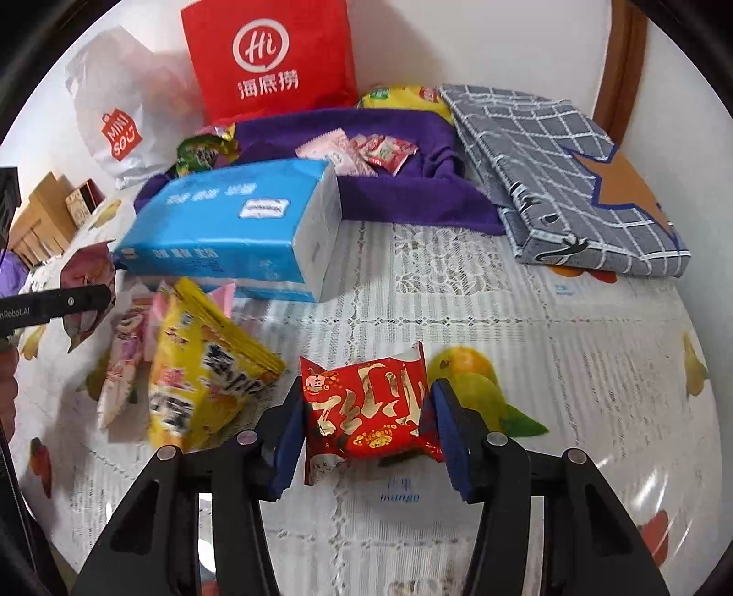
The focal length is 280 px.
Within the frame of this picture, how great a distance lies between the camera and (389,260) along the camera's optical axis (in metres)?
0.191

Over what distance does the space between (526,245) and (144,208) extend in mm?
289

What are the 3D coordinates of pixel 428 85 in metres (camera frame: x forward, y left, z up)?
(0.355, -0.094, 0.380)

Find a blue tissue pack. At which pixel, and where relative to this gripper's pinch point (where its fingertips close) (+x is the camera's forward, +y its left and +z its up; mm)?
(234, 229), offset (3, 74, 80)

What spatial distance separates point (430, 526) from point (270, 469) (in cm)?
8.2

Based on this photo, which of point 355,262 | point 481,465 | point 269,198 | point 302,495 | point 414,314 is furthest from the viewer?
point 355,262

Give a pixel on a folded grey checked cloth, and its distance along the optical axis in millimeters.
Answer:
(564, 179), 222 millimeters

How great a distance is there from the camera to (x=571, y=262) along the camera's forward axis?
0.169 m

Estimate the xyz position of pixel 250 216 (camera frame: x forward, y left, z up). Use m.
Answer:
(0.135, 0.065, 0.051)

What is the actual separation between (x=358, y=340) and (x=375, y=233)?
3.56 inches

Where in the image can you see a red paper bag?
(270,60)

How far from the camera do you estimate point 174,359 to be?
0.321ft

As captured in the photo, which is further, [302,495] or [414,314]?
[414,314]

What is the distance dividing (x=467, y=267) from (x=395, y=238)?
56 mm

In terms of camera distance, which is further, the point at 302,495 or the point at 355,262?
the point at 355,262

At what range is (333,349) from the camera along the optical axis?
0.155m

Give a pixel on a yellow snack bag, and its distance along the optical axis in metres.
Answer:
(202, 372), 0.103 metres

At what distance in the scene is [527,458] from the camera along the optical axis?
6.3 cm

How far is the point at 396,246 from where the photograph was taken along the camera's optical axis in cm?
19.8

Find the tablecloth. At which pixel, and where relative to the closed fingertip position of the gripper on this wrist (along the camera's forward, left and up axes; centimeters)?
(527, 321), offset (3.0, -9.7, 3.1)

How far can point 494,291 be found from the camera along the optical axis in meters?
0.173

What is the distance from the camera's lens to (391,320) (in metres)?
0.164

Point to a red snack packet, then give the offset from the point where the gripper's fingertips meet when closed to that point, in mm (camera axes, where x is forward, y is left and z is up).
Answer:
(367, 408), offset (-31, 3, 2)
